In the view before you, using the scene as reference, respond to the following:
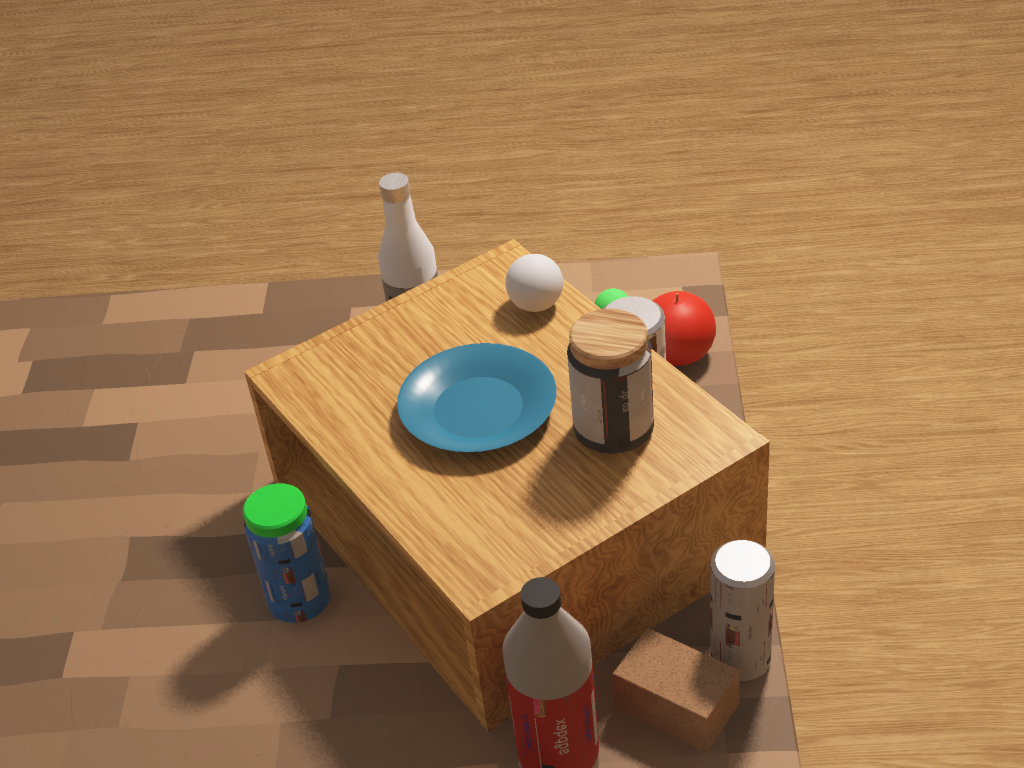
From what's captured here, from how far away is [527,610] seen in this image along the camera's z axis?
1149 mm

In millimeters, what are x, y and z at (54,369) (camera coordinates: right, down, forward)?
(-523, -17, 1741)

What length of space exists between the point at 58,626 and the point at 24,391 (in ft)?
1.193

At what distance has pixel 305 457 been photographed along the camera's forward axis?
5.141 ft

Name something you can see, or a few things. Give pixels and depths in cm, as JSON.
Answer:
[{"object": "bottle", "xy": [551, 683], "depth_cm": 117.1}, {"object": "jar", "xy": [611, 380], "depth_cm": 128.2}]

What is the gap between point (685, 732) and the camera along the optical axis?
1.287 meters

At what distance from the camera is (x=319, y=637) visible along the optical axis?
4.650 feet

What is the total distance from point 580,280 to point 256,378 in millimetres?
466

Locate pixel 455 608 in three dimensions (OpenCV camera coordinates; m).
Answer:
(-0.046, 0.183, 1.240)

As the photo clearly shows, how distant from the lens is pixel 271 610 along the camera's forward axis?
1.430m

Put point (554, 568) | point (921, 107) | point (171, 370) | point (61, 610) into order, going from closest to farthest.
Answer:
1. point (554, 568)
2. point (61, 610)
3. point (171, 370)
4. point (921, 107)

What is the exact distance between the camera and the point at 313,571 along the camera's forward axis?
139.6 cm

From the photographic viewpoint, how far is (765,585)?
4.122 ft

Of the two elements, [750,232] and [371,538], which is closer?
[371,538]

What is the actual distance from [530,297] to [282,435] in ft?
0.951

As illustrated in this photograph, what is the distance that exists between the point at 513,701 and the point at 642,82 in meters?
2.409

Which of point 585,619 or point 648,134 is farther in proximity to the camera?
point 648,134

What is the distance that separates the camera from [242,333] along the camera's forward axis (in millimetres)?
1760
